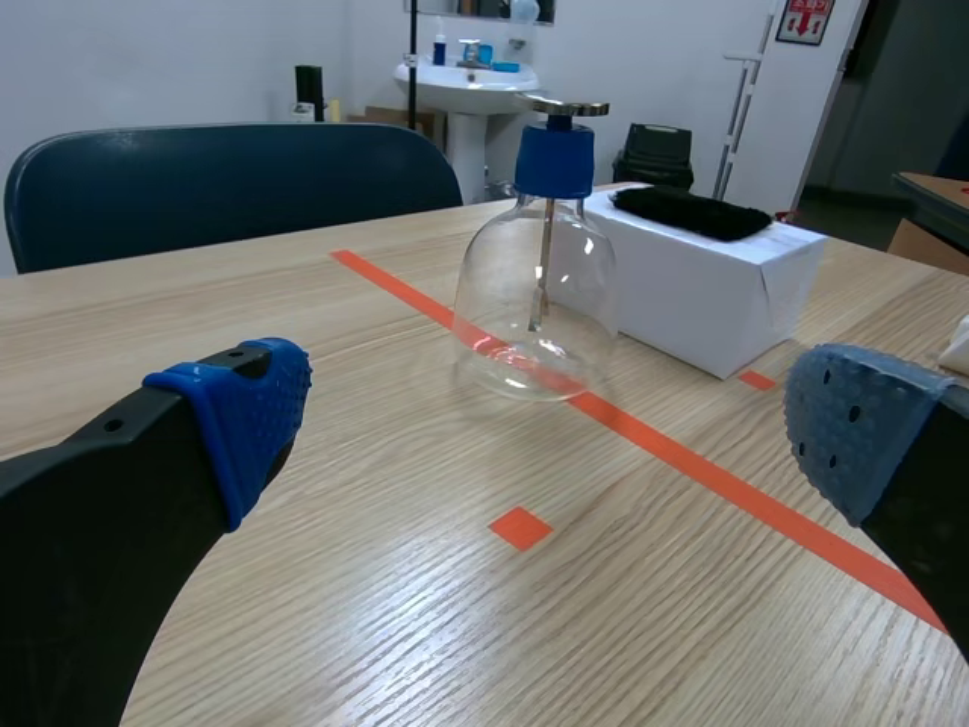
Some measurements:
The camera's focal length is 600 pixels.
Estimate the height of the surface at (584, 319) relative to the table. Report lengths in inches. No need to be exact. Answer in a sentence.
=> Its height is 2 inches.
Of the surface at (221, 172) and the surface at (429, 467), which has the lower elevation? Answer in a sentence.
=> The surface at (429, 467) is lower.
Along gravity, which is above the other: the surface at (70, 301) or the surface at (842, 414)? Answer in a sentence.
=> It's the surface at (842, 414).
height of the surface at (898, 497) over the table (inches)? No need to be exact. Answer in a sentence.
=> It's 5 inches up.
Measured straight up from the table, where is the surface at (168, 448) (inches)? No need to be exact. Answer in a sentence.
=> It's 5 inches up.
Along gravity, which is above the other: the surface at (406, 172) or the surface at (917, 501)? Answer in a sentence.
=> It's the surface at (917, 501).
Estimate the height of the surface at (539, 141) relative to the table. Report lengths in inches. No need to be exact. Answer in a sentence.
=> It's 5 inches up.
